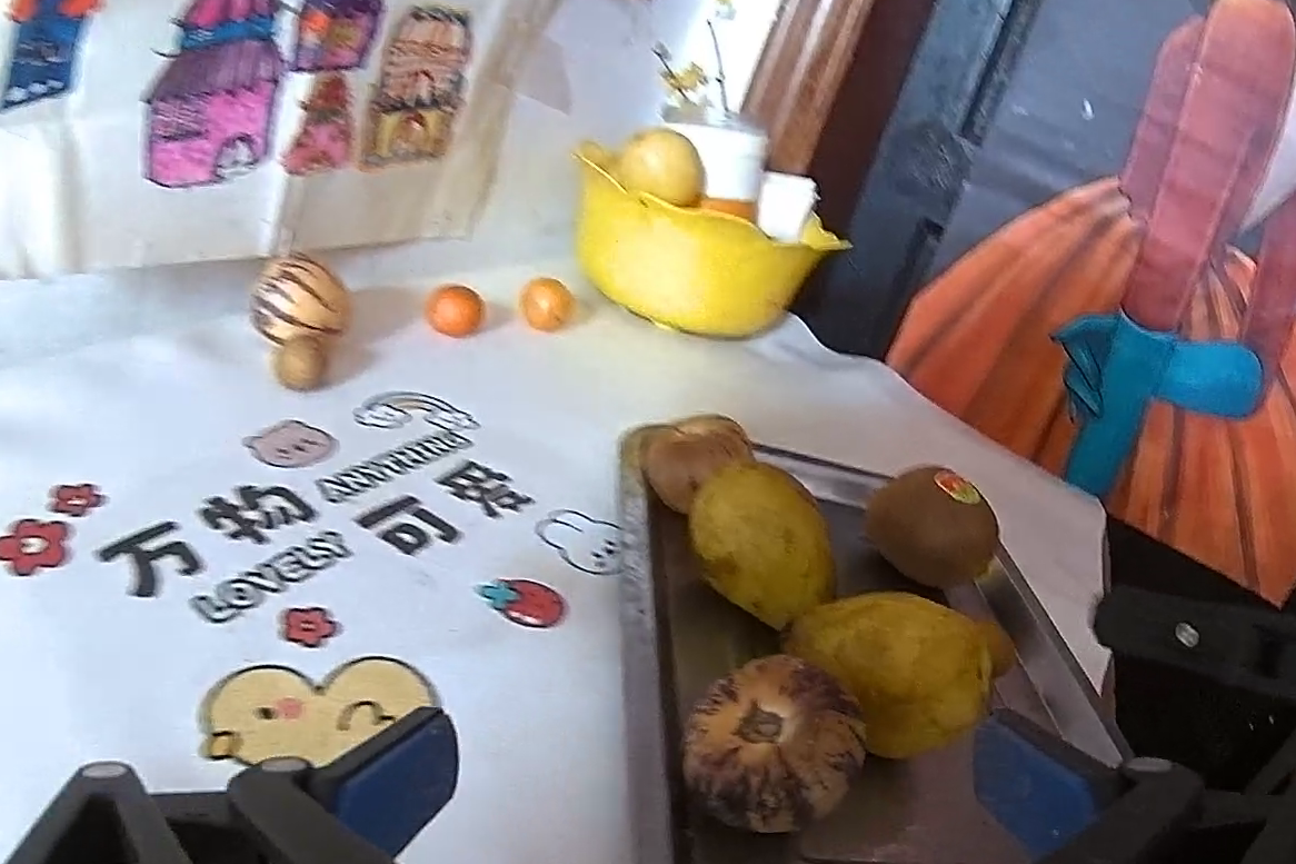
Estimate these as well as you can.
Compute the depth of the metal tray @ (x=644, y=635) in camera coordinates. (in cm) About 27.3 centimeters
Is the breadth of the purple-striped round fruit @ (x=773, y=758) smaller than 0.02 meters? No
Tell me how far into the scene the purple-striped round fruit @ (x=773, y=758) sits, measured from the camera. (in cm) About 20.8 centimeters
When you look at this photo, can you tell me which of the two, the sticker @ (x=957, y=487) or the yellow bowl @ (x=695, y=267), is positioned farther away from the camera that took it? The yellow bowl
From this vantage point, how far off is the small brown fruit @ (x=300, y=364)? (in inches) About 13.4 inches
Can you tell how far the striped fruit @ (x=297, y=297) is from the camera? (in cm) About 35.1 centimeters
